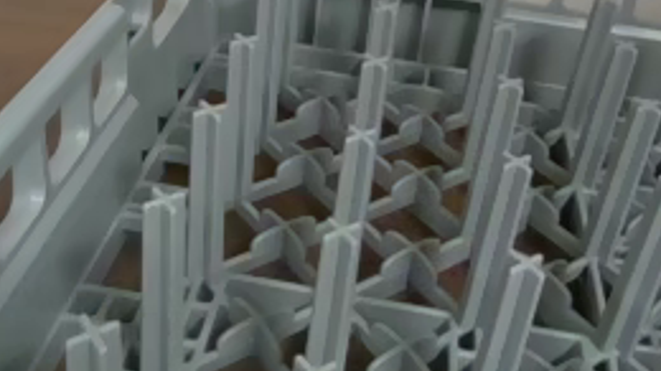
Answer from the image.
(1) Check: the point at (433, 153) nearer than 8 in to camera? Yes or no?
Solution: no
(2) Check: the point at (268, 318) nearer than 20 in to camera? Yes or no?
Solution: yes
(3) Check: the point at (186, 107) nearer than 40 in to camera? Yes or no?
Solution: yes
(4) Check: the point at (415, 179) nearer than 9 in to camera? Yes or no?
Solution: no
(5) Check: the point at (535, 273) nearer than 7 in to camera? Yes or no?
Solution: no
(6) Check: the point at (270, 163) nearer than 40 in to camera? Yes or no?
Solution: yes
